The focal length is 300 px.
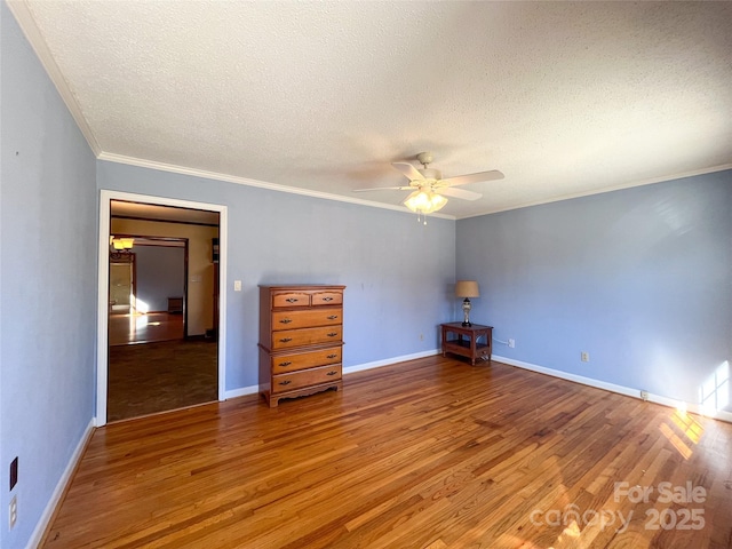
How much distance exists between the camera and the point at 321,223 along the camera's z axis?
396cm

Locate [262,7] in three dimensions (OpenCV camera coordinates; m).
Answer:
(-0.42, -1.08, 1.22)

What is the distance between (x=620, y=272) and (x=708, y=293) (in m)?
0.72

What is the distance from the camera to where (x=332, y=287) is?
137 inches

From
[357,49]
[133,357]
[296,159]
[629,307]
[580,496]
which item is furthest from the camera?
[133,357]

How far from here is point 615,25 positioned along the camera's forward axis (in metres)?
1.31

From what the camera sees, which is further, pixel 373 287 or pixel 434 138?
pixel 373 287

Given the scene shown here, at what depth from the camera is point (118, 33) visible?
1.36m

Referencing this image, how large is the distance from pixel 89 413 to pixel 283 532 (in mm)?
2168

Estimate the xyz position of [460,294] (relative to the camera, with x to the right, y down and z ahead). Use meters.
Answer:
(1.49, 0.32, 4.77)

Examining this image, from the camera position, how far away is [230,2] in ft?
3.93

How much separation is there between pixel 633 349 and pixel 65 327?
5.23 m

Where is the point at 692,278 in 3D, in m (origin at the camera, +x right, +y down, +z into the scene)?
(3.31, 0.04, 3.05)

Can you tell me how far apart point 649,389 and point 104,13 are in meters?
5.25

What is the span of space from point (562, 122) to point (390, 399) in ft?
9.55

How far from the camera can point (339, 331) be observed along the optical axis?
11.6 ft

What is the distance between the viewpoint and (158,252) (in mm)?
10766

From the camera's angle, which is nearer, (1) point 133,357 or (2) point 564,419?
(2) point 564,419

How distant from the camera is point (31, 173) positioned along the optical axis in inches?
55.3

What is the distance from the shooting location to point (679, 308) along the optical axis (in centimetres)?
313

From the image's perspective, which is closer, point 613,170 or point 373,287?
point 613,170

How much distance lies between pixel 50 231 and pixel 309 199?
252 cm

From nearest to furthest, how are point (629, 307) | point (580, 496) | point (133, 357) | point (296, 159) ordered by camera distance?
point (580, 496)
point (296, 159)
point (629, 307)
point (133, 357)
